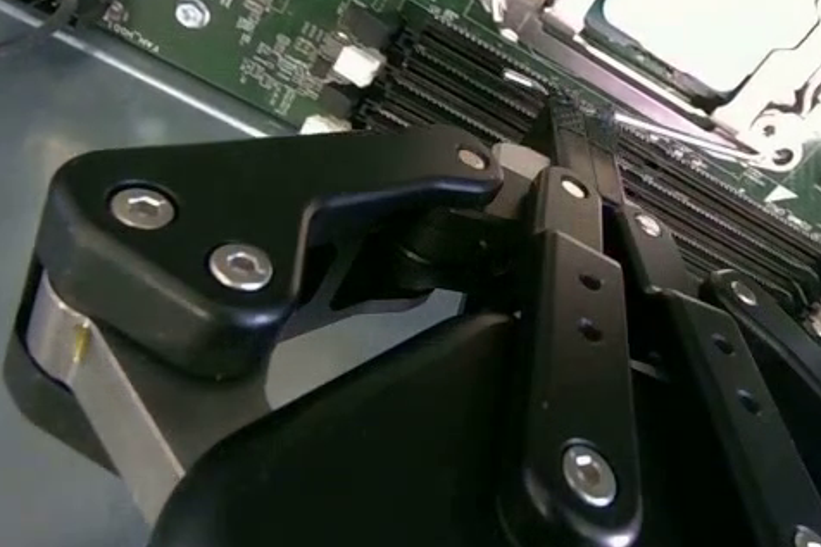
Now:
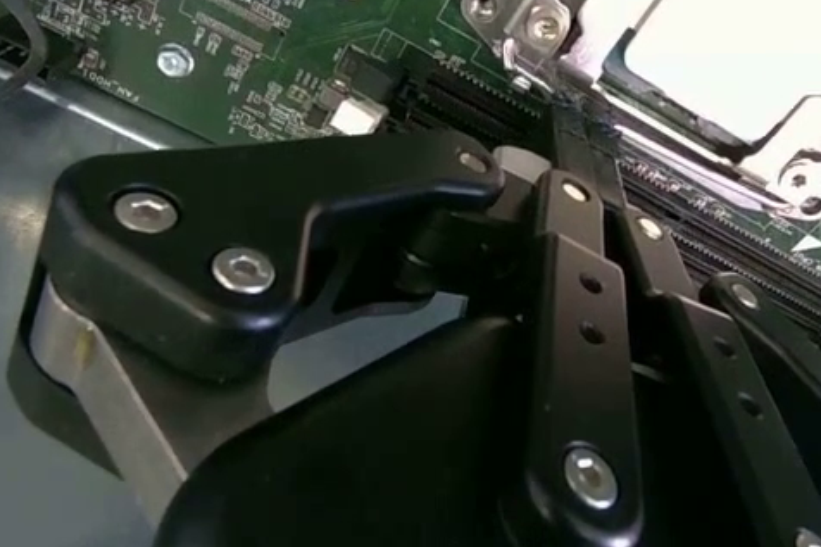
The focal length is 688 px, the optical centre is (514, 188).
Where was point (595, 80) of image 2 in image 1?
[577, 32]
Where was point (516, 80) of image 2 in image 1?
[504, 32]
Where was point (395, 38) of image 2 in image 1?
out of view
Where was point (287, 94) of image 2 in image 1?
[294, 45]
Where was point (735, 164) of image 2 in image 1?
[709, 115]
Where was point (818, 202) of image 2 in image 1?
[788, 153]
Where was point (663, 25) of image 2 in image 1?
out of view
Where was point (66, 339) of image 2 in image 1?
on the gripper
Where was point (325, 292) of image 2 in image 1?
on the gripper
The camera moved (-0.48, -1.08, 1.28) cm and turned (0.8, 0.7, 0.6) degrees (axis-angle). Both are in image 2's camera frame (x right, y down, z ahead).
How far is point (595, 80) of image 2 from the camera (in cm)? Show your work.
Same point in image 1: (577, 32)
Lens distortion: small
Without the rotation = (577, 32) rotated by (-0.8, -0.7, -0.6) degrees = (567, 42)
Shift in y = 42 - 80 = -38 px
Pixels from centre = 42 - 188 = -146 px
Depth = (focal length × move down - pixels from centre × move ahead) / shift = (688 × (-1.08) - (-146) × 1.28) / (-38) = (-743.04 - (-186.88)) / (-38) = -556.16 / (-38) = 14.6 cm
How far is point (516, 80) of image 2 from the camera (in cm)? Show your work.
Same point in image 1: (504, 32)
Lens distortion: small
Without the rotation = (504, 32) rotated by (-0.8, -0.7, -0.6) degrees = (494, 42)
Shift in y = 42 - 80 = -38 px
Pixels from centre = 42 - 188 = -146 px
Depth = (focal length × move down - pixels from centre × move ahead) / shift = (688 × (-1.08) - (-146) × 1.28) / (-38) = (-743.04 - (-186.88)) / (-38) = -556.16 / (-38) = 14.6 cm
